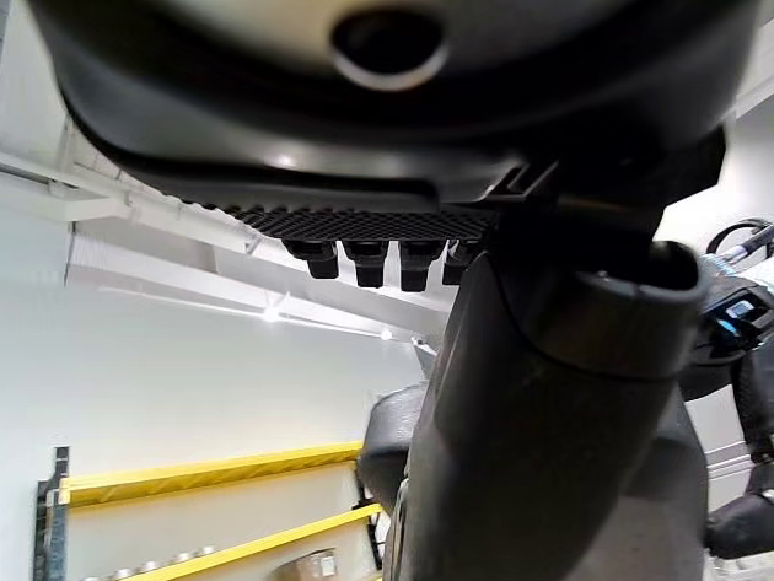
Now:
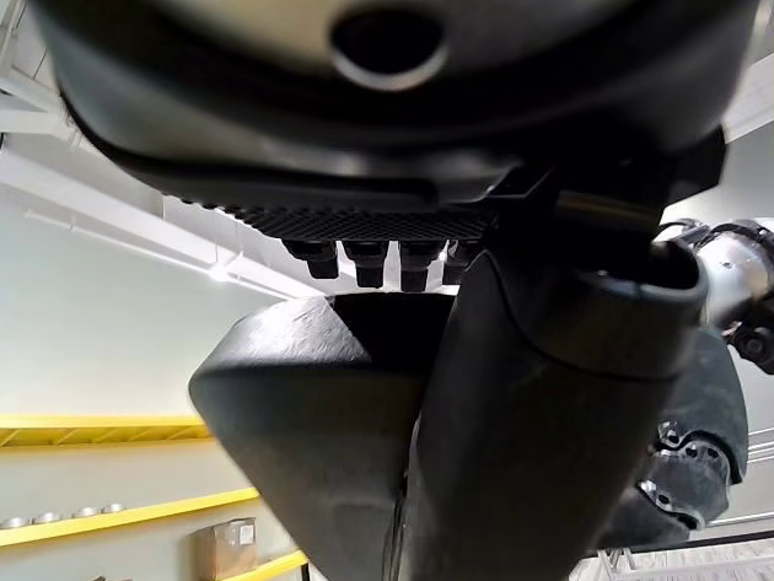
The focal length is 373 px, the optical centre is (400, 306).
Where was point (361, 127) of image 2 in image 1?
on the gripper
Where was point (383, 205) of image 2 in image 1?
on the gripper
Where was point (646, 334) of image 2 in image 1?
on the gripper
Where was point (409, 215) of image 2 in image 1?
on the gripper
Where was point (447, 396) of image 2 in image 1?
on the gripper
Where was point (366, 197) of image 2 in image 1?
on the gripper
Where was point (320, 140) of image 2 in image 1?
on the gripper
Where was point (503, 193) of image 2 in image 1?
on the gripper
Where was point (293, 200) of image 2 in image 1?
on the gripper
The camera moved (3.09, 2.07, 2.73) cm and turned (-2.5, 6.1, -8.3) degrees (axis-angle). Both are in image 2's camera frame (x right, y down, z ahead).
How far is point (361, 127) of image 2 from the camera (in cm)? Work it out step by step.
Same point in image 1: it moves with the camera, so can't triangulate
Depth ≈ 5.5 cm
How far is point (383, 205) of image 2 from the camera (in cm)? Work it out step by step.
Same point in image 1: it moves with the camera, so can't triangulate
Depth ≈ 6.4 cm
